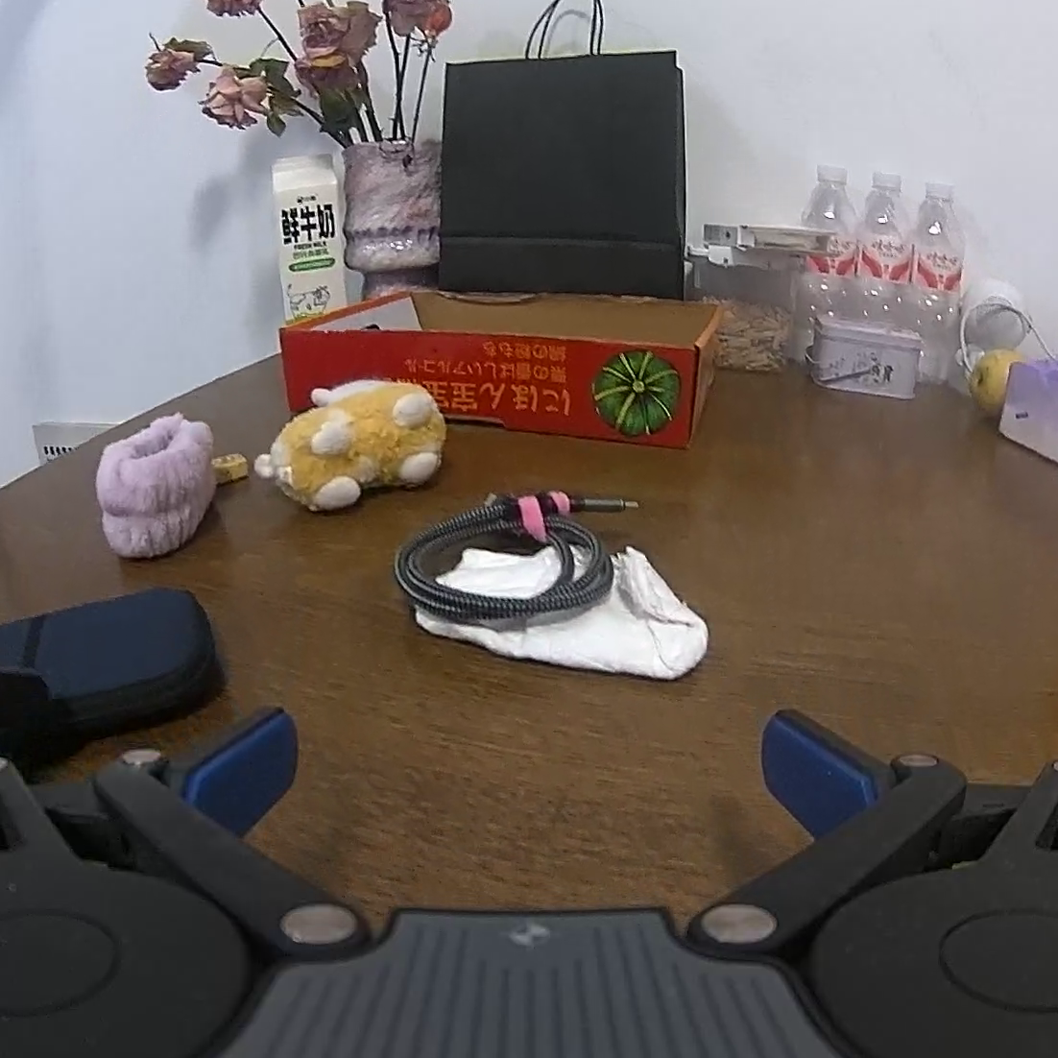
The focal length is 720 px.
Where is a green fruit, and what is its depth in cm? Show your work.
Position in the image: (638, 384)
Endpoints: (602, 369), (673, 416)
Apparent span = √((673 - 602)² + (416 - 369)²) = 85 px
Physical span ≈ 5.7 cm
Depth = focal length · physical span / apparent span = 720 · 5.7 / 85 = 48.3 cm
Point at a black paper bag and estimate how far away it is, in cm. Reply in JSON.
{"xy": [565, 155], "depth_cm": 63.6}
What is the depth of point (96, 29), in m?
0.774
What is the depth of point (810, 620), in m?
0.288
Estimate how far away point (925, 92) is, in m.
0.575
